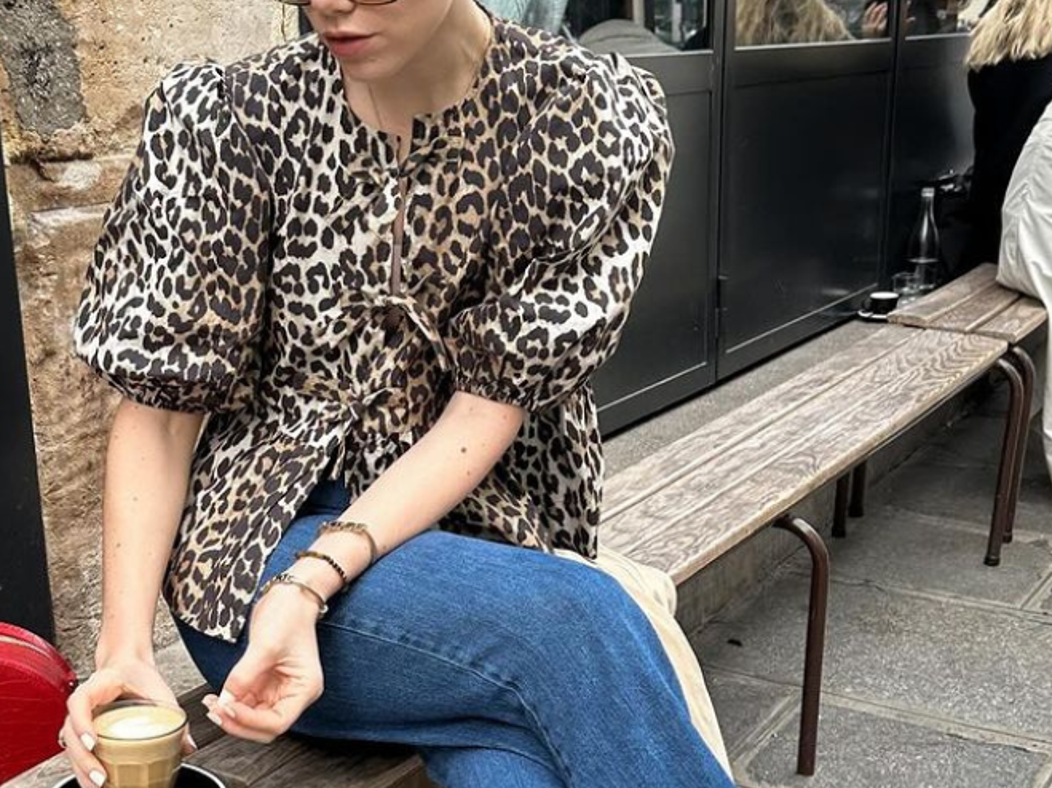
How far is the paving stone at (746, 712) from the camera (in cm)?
343.4
